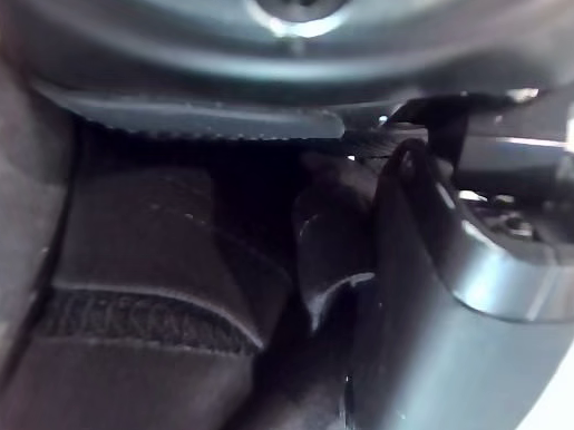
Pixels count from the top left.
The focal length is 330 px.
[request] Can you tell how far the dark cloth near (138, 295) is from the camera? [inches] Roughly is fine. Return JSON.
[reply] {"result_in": 3}
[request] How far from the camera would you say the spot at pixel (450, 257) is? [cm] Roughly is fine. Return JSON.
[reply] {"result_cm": 5}
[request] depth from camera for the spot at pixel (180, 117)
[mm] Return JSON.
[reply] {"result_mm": 62}
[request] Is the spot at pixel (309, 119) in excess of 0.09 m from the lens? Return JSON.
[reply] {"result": false}
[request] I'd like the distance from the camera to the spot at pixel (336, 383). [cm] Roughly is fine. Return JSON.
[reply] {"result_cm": 8}
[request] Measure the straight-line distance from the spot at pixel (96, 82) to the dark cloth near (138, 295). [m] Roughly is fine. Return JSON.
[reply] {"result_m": 0.04}
